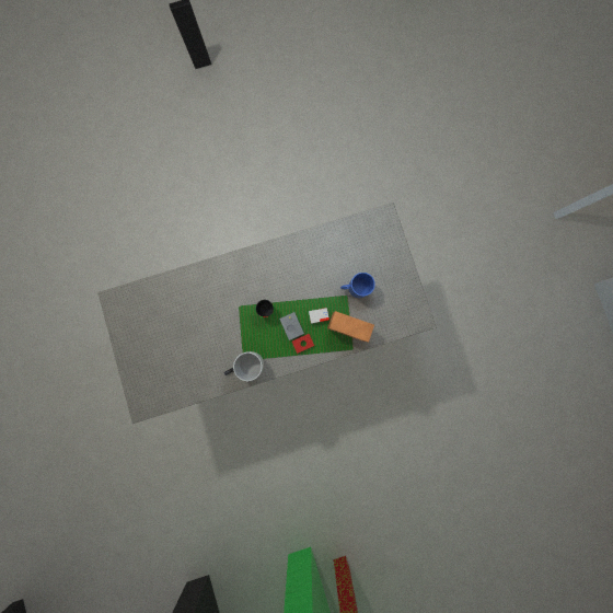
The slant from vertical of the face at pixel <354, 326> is 90°.
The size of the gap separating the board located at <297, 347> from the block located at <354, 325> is 7.1 cm.
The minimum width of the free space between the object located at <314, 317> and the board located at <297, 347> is 3.8 cm.
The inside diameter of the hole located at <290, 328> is 2.9 cm.
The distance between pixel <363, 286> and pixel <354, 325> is 18.5 cm.
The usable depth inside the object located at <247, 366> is 7.9 cm.
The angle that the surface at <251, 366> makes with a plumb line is 90°.
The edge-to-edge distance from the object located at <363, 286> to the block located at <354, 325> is 8.2 cm.
